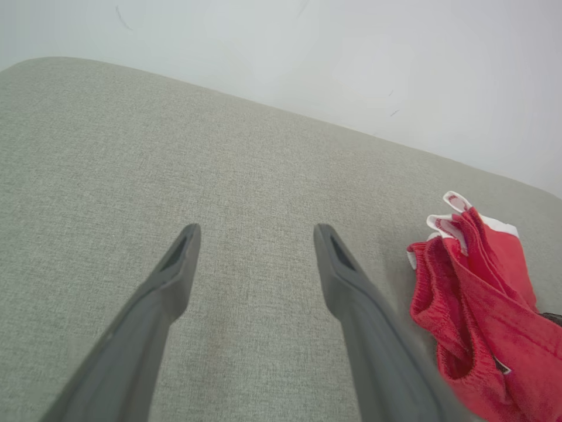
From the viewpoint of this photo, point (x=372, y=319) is 0.07 m away.
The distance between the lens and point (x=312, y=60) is 0.53 m.
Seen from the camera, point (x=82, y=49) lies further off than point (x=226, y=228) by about 0.26 m.
